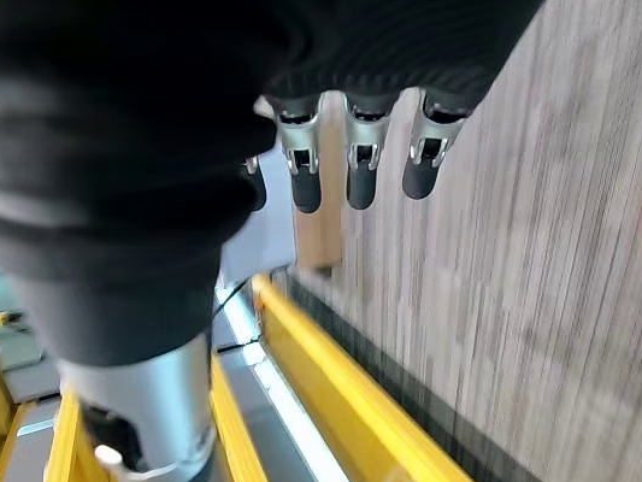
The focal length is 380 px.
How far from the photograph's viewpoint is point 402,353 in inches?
37.45

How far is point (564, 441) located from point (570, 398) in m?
0.081

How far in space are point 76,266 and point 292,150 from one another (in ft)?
0.364

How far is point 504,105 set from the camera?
63.5cm

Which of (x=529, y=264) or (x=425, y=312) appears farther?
(x=425, y=312)

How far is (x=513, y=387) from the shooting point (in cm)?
67.9

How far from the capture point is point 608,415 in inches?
21.38

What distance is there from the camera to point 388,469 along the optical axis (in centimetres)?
80.0

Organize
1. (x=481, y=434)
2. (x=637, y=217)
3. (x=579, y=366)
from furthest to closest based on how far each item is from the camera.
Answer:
(x=481, y=434) > (x=579, y=366) > (x=637, y=217)

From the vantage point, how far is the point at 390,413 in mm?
776

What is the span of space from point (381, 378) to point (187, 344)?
107.4 cm

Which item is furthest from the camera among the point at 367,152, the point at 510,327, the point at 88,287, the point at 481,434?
the point at 481,434

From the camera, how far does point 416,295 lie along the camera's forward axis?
879 millimetres

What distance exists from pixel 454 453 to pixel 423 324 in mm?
294

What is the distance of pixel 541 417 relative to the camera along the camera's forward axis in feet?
2.090

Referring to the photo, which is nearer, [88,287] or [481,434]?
[88,287]

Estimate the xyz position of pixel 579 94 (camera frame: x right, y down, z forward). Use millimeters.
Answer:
(352, -198, 533)

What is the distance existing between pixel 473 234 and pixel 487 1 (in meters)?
0.705

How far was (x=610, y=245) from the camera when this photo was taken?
20.51 inches

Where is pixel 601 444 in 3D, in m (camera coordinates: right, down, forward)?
(0.423, 0.306, 0.553)

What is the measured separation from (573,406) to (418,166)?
0.635 m

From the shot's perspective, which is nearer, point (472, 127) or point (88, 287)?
point (88, 287)

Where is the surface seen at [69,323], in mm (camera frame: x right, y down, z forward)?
(-37, 12, 55)
